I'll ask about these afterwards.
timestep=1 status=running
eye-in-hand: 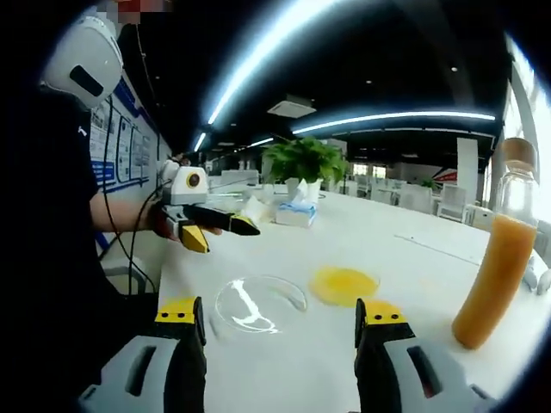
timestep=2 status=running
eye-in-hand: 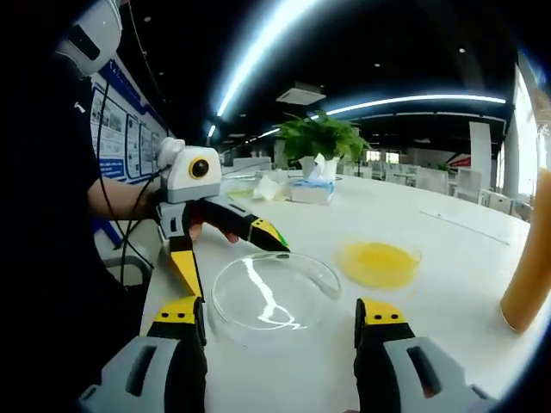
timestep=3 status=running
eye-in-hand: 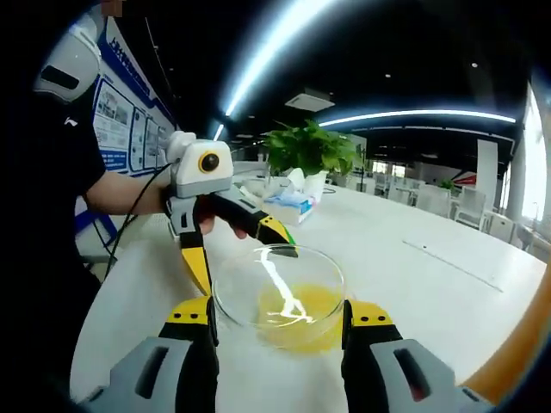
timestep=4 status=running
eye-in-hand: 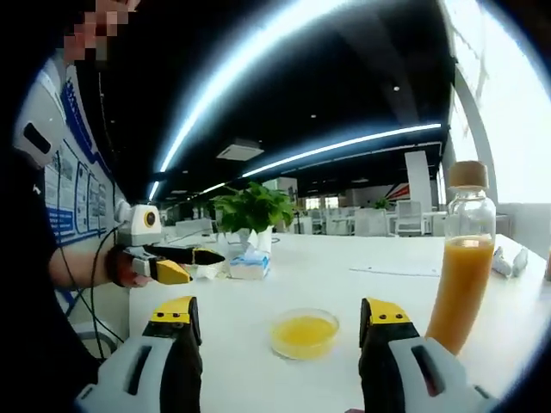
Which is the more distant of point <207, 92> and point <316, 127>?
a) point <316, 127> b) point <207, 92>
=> a) point <316, 127>
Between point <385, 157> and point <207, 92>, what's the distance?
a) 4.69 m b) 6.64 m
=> a) 4.69 m
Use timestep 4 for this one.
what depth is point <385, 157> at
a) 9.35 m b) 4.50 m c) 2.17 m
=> b) 4.50 m
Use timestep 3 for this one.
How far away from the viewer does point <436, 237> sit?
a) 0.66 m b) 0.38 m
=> b) 0.38 m
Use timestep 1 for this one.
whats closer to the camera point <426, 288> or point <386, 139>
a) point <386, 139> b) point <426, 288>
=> b) point <426, 288>
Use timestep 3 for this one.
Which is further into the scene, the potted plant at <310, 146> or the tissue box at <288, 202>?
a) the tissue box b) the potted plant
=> b) the potted plant
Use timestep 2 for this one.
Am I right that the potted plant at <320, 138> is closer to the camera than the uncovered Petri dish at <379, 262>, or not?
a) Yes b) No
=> b) No
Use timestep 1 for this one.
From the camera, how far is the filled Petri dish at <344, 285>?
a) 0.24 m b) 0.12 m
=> a) 0.24 m
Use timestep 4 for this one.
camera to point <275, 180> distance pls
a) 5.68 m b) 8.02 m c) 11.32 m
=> a) 5.68 m
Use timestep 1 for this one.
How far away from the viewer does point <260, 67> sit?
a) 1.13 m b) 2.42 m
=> b) 2.42 m
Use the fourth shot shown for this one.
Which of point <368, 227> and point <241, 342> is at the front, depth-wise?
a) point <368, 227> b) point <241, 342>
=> b) point <241, 342>
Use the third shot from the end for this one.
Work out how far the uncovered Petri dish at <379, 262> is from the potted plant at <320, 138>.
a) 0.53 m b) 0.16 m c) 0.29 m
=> a) 0.53 m
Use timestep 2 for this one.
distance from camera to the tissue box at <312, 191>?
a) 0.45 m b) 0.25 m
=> a) 0.45 m
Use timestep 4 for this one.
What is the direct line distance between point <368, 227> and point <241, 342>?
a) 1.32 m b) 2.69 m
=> b) 2.69 m
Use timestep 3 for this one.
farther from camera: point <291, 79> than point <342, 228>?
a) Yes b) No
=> a) Yes
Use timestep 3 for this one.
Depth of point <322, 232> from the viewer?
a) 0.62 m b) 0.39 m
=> b) 0.39 m
